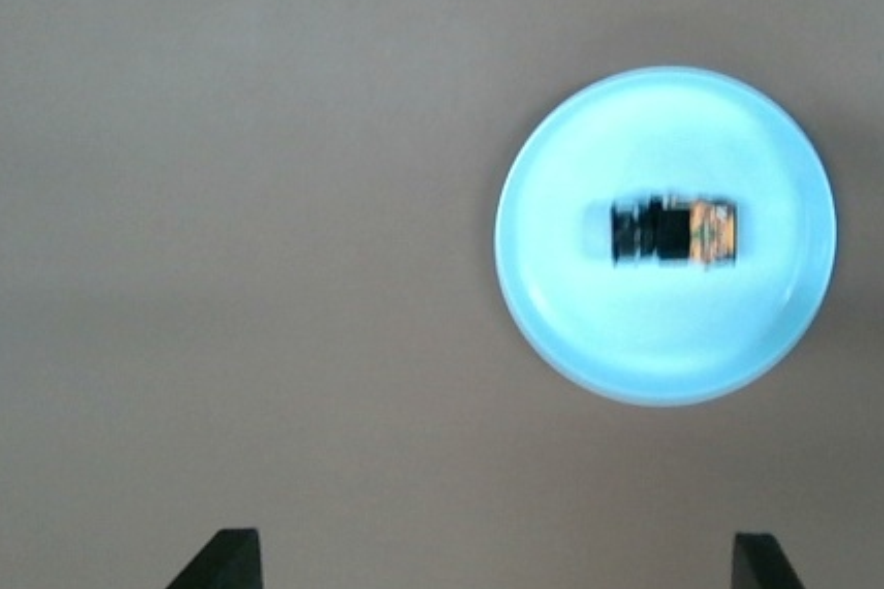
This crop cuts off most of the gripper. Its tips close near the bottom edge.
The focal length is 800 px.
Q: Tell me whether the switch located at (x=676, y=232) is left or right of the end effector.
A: right
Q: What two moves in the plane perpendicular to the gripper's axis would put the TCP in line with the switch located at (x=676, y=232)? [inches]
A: right: 3.1, then up: 2.4
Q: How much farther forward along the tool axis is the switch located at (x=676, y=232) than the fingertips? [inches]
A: 10.6
